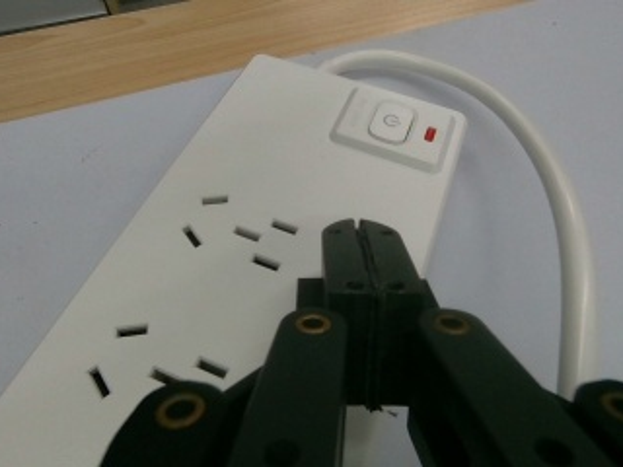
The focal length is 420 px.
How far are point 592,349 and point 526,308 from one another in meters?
0.068

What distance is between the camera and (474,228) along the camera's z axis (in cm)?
15.8

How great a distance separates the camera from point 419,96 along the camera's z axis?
7.62 inches

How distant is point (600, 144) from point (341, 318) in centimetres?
17.0

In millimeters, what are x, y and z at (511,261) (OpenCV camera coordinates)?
(72, 10, 152)

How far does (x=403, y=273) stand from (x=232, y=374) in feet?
0.166

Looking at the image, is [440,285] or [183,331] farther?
[440,285]

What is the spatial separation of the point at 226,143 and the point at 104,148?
6.2 cm

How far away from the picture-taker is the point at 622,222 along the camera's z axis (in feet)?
0.530

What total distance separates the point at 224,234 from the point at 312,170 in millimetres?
36

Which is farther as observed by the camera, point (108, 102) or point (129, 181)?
point (108, 102)

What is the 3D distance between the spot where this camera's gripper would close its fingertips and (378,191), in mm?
31

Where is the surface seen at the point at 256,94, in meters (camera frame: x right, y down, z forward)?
(-0.020, -0.051, 0.155)

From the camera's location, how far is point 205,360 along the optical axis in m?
0.105

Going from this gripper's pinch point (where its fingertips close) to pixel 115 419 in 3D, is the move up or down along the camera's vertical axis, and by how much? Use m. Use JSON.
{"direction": "down", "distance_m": 0.036}

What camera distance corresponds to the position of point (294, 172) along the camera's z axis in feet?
0.448

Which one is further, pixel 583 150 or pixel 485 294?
pixel 583 150

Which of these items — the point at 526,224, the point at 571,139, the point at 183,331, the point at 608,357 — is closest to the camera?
the point at 183,331

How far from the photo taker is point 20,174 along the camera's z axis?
0.534 ft

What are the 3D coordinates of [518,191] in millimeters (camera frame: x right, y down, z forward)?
(83, -17, 168)

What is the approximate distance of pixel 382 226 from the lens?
0.099 metres

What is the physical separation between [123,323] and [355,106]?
10.2 cm

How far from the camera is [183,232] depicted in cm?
12.4

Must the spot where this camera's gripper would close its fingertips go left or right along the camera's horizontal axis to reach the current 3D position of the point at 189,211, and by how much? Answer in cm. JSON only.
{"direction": "left", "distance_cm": 4.7}

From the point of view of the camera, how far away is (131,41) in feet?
0.789

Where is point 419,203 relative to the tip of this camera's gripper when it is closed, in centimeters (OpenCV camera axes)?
(2.4, -1.7, 1.9)

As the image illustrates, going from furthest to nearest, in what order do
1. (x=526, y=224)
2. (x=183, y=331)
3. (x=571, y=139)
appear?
(x=571, y=139) → (x=526, y=224) → (x=183, y=331)
